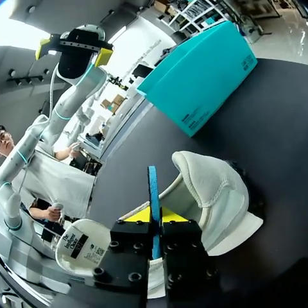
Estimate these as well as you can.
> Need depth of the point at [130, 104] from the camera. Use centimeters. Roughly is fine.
154 cm, roughly.
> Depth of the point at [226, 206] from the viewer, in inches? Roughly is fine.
About 4 in.
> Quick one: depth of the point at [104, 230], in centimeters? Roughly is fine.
The point at [104, 230] sits about 12 cm away.
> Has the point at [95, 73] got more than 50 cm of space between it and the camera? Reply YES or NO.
NO
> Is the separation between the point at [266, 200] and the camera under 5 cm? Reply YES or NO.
NO
